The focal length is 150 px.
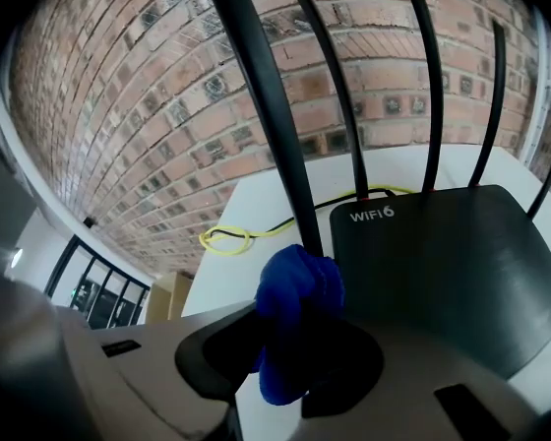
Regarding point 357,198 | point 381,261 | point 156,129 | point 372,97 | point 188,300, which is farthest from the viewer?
point 156,129

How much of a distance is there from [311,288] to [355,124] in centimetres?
13.2

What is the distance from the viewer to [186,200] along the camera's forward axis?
1.541 ft

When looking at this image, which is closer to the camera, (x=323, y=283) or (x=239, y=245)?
(x=323, y=283)

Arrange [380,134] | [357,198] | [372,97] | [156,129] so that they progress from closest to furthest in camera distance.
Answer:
[357,198] < [372,97] < [380,134] < [156,129]

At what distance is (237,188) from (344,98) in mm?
300

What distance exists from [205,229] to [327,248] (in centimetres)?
54.6

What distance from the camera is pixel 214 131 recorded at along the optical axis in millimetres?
298

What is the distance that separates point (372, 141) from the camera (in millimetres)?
265

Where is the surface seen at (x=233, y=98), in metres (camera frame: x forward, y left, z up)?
(0.246, 0.086, 0.243)

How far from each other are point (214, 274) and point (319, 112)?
0.339 metres

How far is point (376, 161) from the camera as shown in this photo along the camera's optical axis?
0.244m

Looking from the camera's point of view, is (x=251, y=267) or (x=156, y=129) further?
(x=156, y=129)

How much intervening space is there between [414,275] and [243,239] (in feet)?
0.677

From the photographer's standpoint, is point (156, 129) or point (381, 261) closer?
point (381, 261)

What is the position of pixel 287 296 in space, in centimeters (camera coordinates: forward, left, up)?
(8.3, -0.7, -4.6)

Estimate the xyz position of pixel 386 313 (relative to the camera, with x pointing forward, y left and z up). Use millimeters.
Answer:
(69, -69, -58)

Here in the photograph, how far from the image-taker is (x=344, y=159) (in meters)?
0.281

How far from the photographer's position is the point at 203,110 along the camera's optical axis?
0.264 metres

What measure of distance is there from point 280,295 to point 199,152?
0.391 m

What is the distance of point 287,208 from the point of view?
0.782 ft

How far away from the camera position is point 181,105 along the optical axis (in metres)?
0.254

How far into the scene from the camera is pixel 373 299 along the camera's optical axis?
7.8 cm
